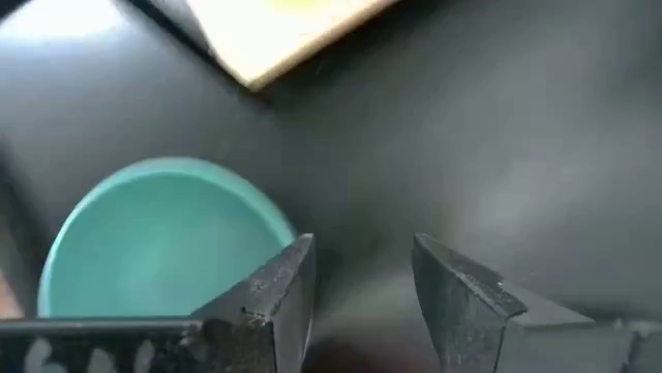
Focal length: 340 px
depth reading for the green bowl at [155, 244] ... 21.2 centimeters.
range the green bowl at [155, 244] to the spot at pixel [583, 68] ... 30.4 centimeters.
lens-to-spot at pixel [551, 69] distance ... 22.4 centimeters.
the spot at pixel [583, 68] camera depth ... 22.2 centimeters.
camera range to the spot at pixel [283, 348] ... 6.7 centimeters.
the spot at pixel [353, 134] distance to camera ... 23.5 centimeters.
distance from the spot at pixel [551, 69] to the spot at pixel [63, 271] ... 33.3 centimeters.
depth to the spot at pixel [63, 271] ... 19.4 centimeters.
